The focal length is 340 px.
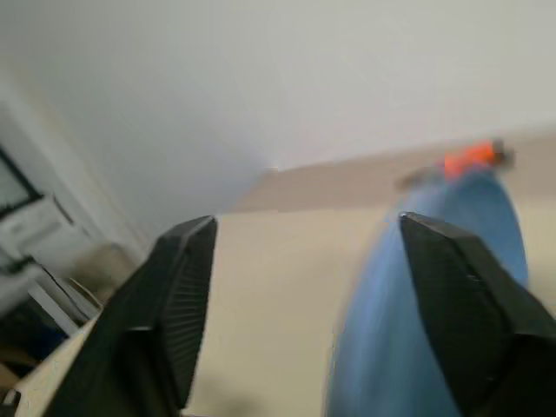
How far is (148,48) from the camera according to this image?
847 millimetres

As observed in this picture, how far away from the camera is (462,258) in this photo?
71mm

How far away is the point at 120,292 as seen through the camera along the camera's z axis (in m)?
0.065

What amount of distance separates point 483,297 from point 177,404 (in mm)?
63

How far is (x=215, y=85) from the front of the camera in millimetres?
816

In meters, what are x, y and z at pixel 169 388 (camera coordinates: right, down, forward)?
(-0.020, 0.034, 0.065)

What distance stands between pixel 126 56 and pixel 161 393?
39.65 inches

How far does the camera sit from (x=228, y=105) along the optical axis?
828 millimetres

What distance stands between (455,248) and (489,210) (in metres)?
0.129

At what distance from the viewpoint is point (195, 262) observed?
7.7cm

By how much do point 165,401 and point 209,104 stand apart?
33.60 inches

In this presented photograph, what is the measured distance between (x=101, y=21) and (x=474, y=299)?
41.74 inches

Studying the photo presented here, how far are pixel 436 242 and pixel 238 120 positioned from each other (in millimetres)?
799

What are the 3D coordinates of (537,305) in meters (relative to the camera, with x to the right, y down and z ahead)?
(0.048, 0.018, 0.061)

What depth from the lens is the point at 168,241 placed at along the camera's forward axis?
7.6cm

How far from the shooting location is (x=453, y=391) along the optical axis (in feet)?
0.240

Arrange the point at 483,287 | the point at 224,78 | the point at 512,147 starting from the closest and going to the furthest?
the point at 483,287
the point at 512,147
the point at 224,78

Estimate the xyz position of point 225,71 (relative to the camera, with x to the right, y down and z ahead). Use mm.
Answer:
(-110, -314, 784)

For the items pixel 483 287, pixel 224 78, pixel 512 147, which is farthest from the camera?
pixel 224 78

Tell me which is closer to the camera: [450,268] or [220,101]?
[450,268]

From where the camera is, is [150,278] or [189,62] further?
[189,62]

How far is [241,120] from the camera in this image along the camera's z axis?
0.832m

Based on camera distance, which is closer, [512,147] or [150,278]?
[150,278]
